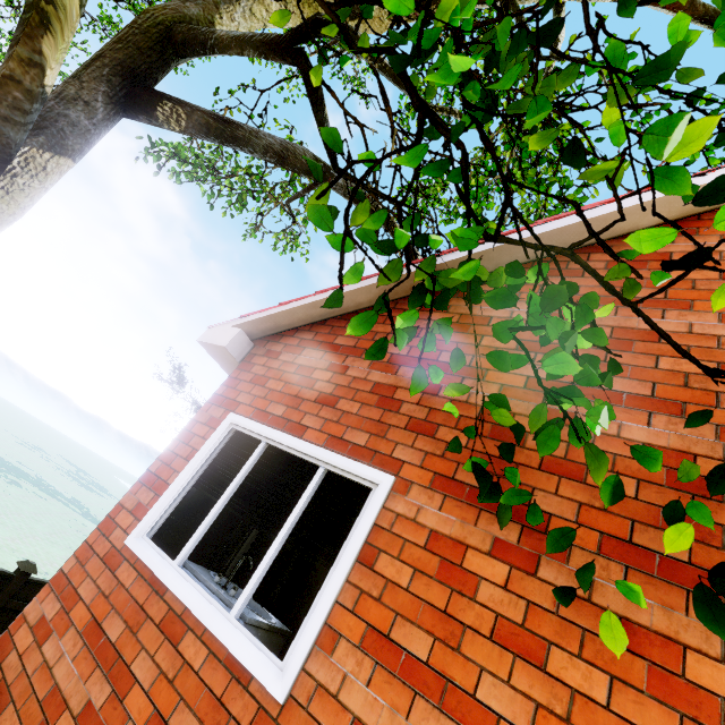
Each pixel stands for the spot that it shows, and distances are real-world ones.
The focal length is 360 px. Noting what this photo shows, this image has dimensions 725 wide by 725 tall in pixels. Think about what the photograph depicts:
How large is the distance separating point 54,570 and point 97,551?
54.4ft

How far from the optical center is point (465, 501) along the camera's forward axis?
93.7 inches

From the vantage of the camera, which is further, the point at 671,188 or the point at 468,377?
the point at 468,377

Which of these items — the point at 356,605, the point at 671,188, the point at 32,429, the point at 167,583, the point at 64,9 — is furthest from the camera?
the point at 32,429

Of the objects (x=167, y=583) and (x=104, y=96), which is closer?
(x=167, y=583)

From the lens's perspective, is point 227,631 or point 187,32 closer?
point 227,631

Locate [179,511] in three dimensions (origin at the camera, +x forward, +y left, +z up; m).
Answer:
(3.94, 1.99, -1.62)

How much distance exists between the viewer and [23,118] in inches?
119

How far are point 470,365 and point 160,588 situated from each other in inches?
118

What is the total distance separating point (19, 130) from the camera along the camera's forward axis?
3.08 metres

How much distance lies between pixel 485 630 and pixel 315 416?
2.03 meters

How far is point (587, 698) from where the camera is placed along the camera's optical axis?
1.62 metres

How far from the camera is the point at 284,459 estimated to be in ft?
10.9

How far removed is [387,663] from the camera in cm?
195

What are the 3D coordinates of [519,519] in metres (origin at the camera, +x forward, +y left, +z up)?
(2.20, -0.95, -0.95)

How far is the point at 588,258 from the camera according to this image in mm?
3490

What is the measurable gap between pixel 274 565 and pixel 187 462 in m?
2.55

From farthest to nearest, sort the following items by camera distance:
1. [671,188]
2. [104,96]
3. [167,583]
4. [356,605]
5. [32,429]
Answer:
[32,429]
[104,96]
[167,583]
[356,605]
[671,188]

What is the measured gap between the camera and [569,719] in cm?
160

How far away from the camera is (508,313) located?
3.38 metres

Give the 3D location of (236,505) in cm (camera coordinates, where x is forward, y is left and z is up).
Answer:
(313, 109, -124)

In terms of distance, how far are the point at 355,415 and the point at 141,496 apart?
221cm

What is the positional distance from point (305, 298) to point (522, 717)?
3808 millimetres
